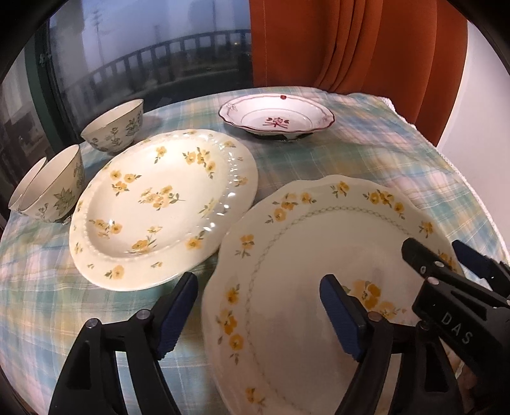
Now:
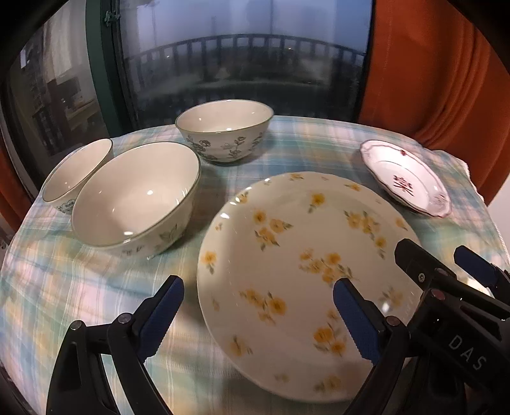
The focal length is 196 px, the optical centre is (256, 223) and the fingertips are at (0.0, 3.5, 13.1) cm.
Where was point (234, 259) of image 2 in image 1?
[92, 202]
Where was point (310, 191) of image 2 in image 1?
[155, 147]
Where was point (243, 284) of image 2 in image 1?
[96, 217]
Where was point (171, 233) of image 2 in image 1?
[62, 194]
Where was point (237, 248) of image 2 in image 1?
[96, 196]
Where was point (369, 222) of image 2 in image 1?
[202, 154]
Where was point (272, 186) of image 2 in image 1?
[127, 152]
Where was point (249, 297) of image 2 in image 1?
[97, 223]
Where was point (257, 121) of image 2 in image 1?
[125, 112]
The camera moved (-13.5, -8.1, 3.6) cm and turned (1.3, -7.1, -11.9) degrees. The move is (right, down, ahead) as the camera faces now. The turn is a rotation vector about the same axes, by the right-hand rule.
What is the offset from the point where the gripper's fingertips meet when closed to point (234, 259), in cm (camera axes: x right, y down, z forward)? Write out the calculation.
Match in image 1: (92, 202)
Lens distortion: too large to triangulate
Depth by eye ≈ 14.3 cm
Right of the camera = (x − centre x) × depth / focal length = (234 − 256) × 14.3 / 196 = -1.6 cm
Down from the camera = (y − centre y) × depth / focal length = (259 − 223) × 14.3 / 196 = 2.6 cm
From the fingertips = (right, down, depth) − fingertips = (-1.6, 2.6, 14.3) − (0.0, 3.5, 13.1) = (-1.6, -0.9, 1.2) cm
Between the fingers? maybe
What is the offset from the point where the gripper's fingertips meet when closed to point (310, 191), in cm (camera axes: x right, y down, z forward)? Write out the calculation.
Match in image 1: (155, 147)
Lens distortion: too large to triangulate
Depth by eye ≈ 19.1 cm
Right of the camera ≈ 5.4 cm
Down from the camera ≈ -3.2 cm
From the fingertips = (right, down, depth) − fingertips = (5.4, -3.2, 19.1) − (0.0, 3.5, 13.1) = (5.4, -6.7, 6.0) cm
Between the fingers? no
